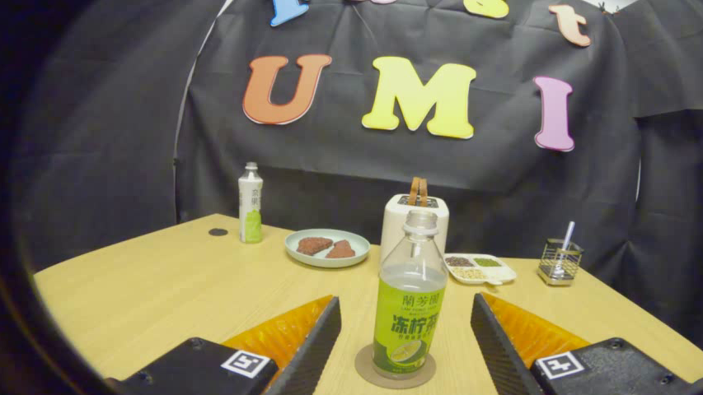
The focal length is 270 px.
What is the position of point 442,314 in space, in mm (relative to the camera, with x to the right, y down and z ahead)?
(133, 215, 363)

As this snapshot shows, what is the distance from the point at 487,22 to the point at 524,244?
929 millimetres

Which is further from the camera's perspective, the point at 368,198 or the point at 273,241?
the point at 368,198

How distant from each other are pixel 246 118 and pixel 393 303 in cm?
85.4

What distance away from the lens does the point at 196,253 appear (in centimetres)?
50.1

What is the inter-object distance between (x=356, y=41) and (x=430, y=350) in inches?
38.69

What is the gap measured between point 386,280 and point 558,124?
837 mm

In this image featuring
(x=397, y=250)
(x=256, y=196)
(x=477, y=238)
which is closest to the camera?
(x=397, y=250)

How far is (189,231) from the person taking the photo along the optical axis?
0.62m

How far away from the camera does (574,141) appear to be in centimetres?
62.7

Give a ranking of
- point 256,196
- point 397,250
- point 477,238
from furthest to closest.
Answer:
1. point 477,238
2. point 256,196
3. point 397,250

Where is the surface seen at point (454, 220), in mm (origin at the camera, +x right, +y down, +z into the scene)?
(300, 78, 737)

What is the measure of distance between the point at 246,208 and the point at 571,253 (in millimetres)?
749

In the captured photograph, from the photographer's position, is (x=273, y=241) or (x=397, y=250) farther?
(x=273, y=241)

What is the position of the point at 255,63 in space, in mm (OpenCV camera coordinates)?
(-393, -554, 820)

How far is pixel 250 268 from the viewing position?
48.4 centimetres

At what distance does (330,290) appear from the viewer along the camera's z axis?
0.44 meters

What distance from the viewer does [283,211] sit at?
0.83m

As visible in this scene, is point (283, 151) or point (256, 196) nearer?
point (256, 196)

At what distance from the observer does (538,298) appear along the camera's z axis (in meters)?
0.38

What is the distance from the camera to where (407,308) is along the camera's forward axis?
199mm

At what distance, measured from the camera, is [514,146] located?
2.223ft

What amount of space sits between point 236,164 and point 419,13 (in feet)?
2.92
